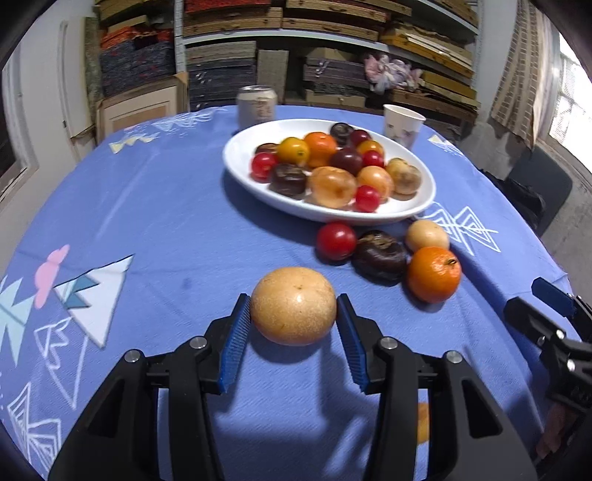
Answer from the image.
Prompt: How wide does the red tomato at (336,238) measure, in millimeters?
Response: 30 millimetres or so.

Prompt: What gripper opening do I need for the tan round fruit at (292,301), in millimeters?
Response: About 43 millimetres across.

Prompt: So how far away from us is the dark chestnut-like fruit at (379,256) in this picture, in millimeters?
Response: The camera is 160 millimetres from the dark chestnut-like fruit at (379,256).

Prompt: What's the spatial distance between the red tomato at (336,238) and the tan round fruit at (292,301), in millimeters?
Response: Around 78 millimetres, point to point.

